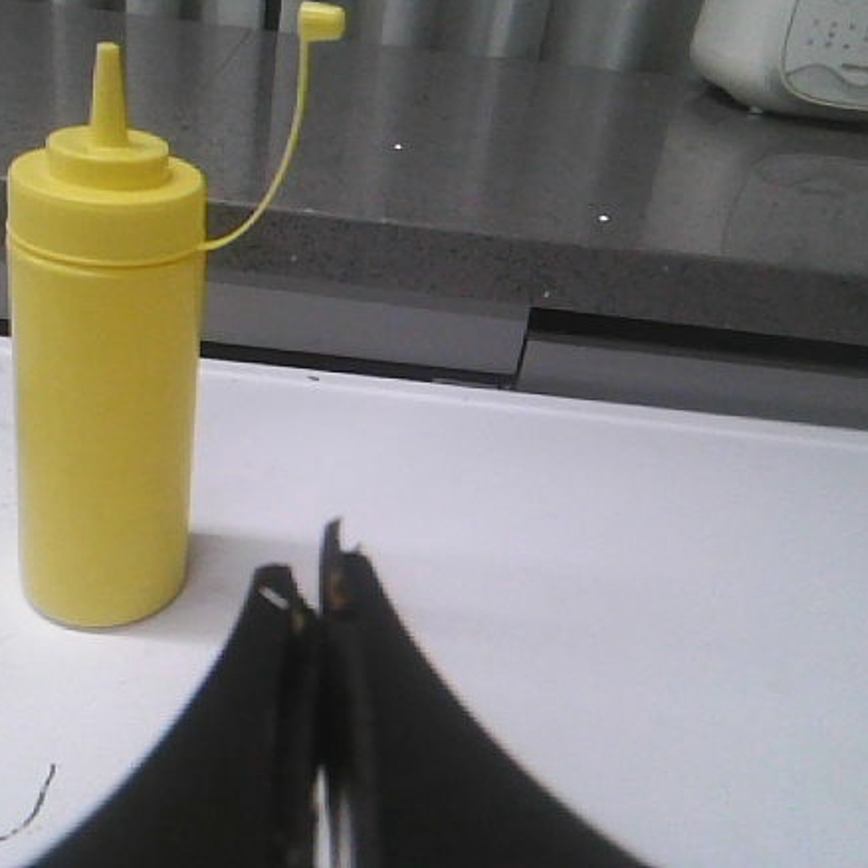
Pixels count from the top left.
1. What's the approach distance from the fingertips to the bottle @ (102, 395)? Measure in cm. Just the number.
19.1
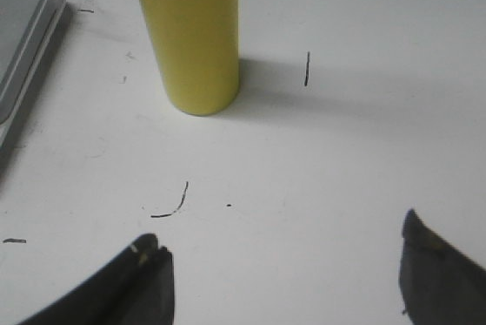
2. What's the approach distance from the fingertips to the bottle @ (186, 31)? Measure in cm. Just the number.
17.5
